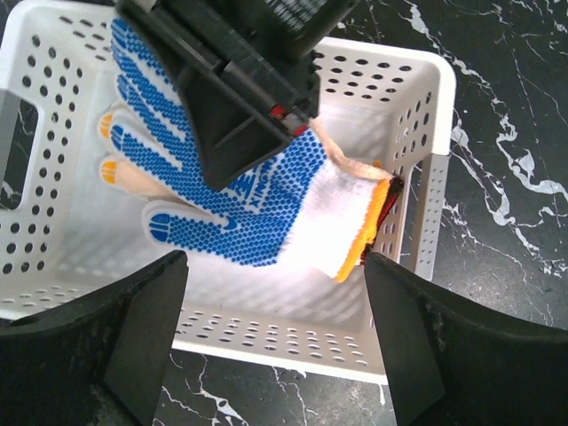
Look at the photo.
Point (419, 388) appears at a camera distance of 93 mm.
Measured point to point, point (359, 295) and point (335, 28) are 235 mm apart.
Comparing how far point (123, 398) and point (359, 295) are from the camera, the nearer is point (123, 398).
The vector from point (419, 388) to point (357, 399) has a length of 224 mm.
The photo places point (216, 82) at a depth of 162 mm.
